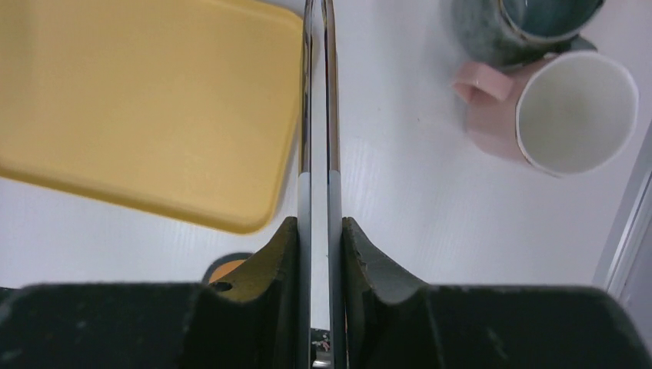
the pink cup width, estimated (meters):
0.079
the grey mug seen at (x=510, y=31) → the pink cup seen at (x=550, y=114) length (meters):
0.073
